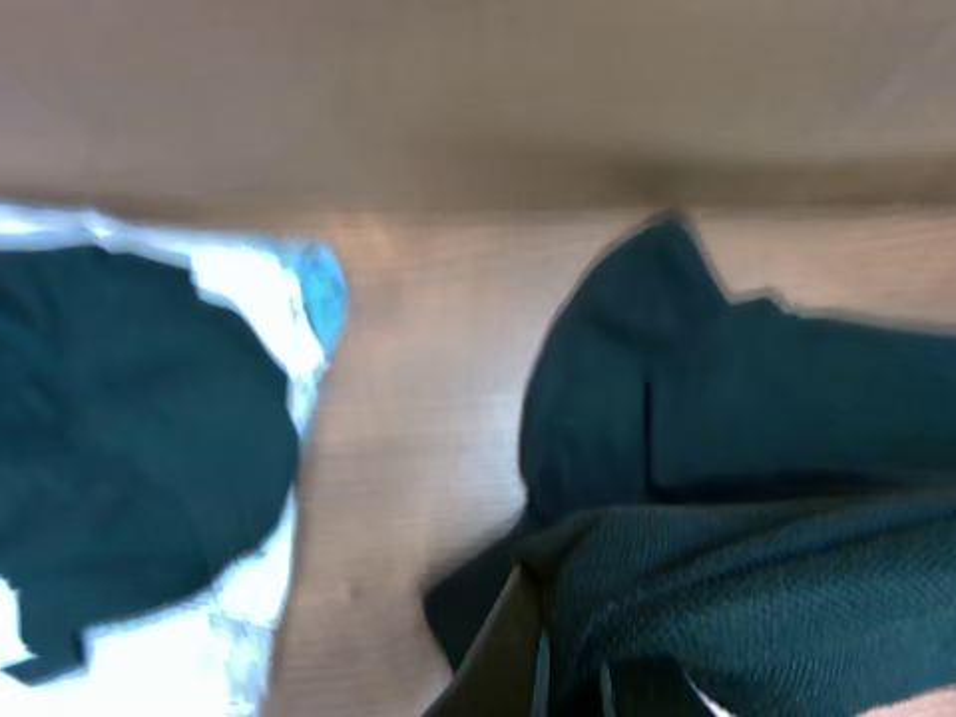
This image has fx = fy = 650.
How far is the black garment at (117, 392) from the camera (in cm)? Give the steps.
Real span ~ 18.6 cm
Edge pixels: (117, 255), (117, 618)
Span in the image = 618 - 255 = 363 px
Depth = focal length * real span / span in the image = 650 * 18.6 / 363 = 33.3 cm
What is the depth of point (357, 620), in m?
0.40
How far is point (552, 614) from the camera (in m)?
0.07
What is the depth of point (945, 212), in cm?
54.8
